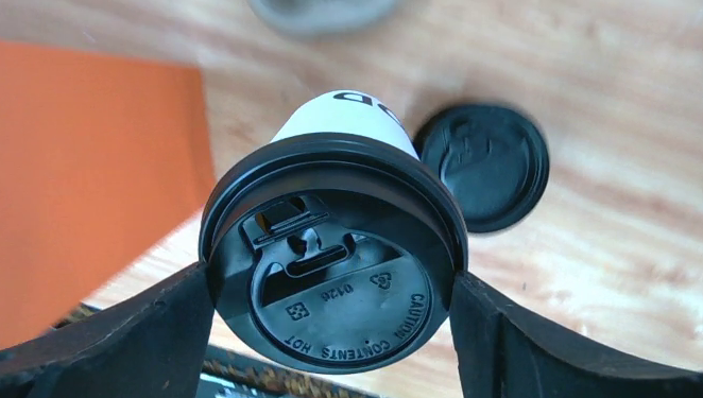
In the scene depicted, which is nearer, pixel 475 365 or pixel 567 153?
pixel 475 365

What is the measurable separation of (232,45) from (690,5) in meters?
0.364

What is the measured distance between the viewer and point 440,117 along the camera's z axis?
32.7cm

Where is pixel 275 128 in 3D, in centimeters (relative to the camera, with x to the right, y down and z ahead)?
(-6.4, -5.9, 38.7)

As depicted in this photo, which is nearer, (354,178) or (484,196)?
(354,178)

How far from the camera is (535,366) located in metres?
0.075

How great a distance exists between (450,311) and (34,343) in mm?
105

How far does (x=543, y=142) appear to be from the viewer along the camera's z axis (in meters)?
0.316

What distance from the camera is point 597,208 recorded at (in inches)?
15.57

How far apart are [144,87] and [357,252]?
217 millimetres

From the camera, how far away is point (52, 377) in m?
0.066

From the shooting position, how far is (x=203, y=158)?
36.9cm

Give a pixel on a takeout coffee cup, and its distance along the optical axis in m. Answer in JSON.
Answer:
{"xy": [344, 115], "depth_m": 0.174}

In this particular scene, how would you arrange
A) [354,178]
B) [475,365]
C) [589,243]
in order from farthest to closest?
1. [589,243]
2. [354,178]
3. [475,365]

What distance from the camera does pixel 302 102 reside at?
1.255 ft

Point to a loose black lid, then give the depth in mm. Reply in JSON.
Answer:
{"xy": [485, 165], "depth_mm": 327}

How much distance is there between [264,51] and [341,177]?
27.8cm

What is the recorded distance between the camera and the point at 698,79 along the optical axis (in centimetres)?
37.2

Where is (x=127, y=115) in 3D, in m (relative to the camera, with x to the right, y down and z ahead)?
(-0.130, -0.049, 0.265)
